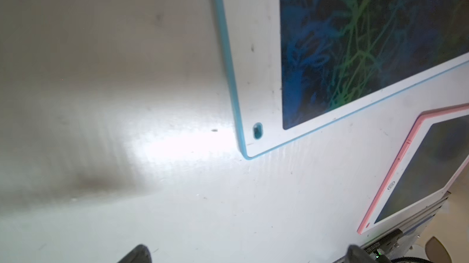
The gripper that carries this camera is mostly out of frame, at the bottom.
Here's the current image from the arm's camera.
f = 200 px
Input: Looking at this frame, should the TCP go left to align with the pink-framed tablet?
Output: no
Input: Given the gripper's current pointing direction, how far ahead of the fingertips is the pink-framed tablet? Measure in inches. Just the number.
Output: 7.6
